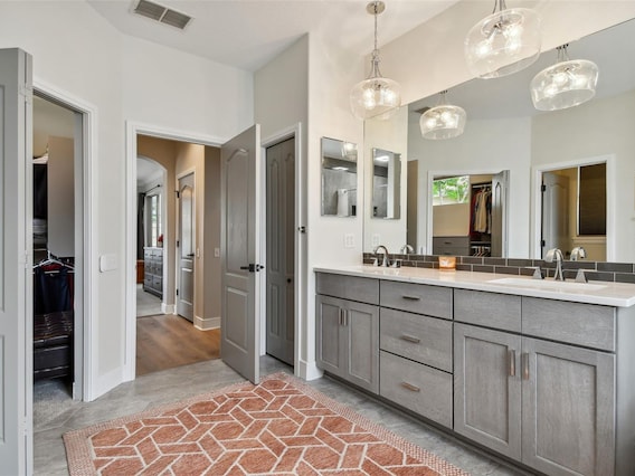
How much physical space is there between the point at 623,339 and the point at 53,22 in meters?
3.64

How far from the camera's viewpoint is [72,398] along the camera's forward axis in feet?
8.84

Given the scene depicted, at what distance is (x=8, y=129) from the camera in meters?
1.73

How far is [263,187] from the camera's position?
12.1 feet

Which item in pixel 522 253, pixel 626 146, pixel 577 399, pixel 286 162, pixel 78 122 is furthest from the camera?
pixel 286 162

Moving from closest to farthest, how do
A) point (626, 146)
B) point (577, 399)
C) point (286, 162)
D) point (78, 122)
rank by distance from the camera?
1. point (577, 399)
2. point (626, 146)
3. point (78, 122)
4. point (286, 162)

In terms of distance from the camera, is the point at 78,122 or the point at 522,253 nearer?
the point at 522,253

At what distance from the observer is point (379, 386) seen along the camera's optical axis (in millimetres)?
2443

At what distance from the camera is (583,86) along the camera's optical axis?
200 centimetres

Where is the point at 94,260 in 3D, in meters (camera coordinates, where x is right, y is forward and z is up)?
(-1.69, 2.72, -0.17)

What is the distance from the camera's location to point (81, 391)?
2.67 m

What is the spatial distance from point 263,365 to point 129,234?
5.52ft

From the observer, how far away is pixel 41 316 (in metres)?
3.24

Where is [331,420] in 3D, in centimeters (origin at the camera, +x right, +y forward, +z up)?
(9, 231, -118)

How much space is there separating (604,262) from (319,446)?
1.89 metres

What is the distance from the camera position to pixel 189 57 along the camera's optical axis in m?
3.43

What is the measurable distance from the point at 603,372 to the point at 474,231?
1.29 meters

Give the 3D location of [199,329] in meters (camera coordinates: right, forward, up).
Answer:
(-1.56, 4.73, -1.20)

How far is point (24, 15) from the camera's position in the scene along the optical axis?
218 cm

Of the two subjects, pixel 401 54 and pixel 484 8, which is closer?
pixel 484 8

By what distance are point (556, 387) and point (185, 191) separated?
5026mm

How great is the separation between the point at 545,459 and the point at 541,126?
183cm

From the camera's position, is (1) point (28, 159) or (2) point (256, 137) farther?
(2) point (256, 137)
